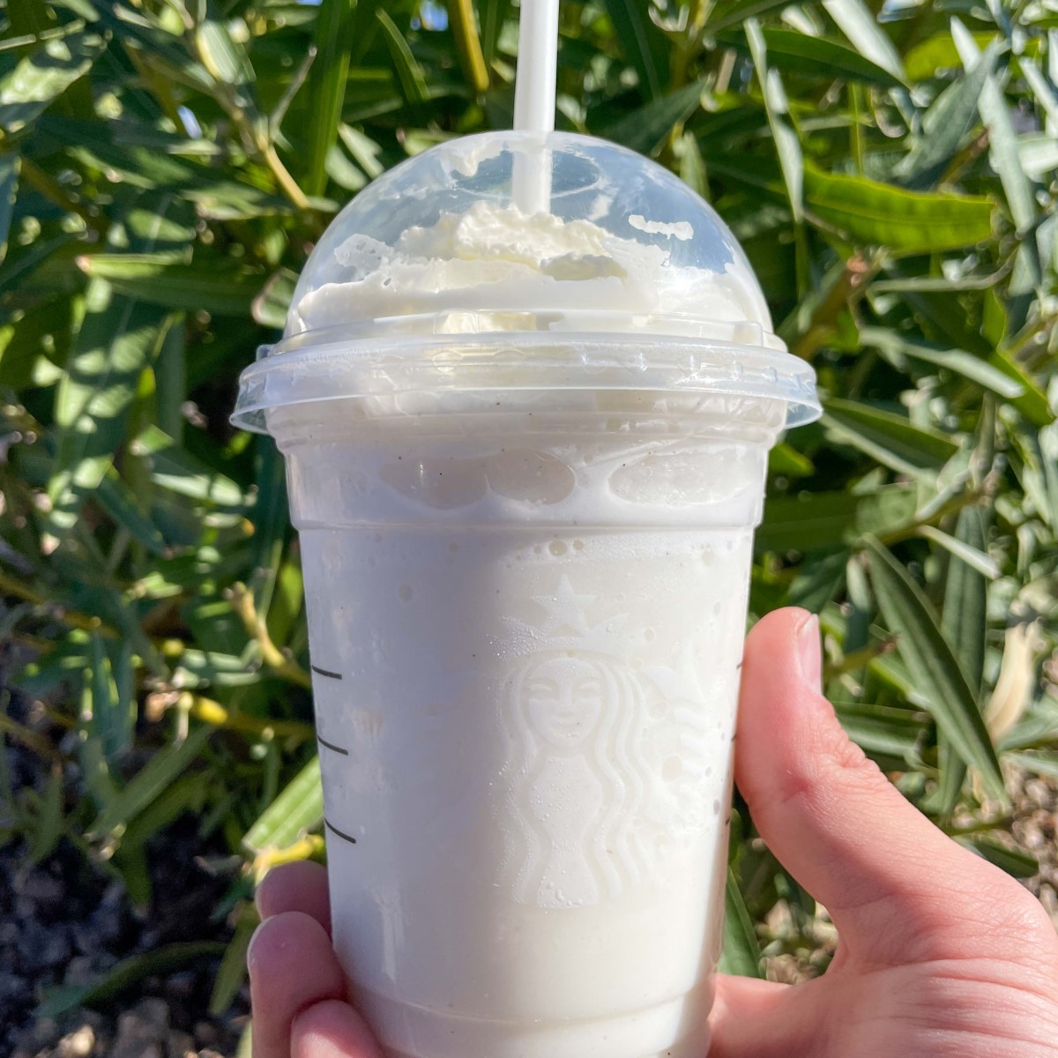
Roughly how long would you say the whipped cream is? Give it in meters.

0.077 m

Tell which is farther away: the narrow leaf at pixel (x=963, y=636) or the whipped cream.

The narrow leaf

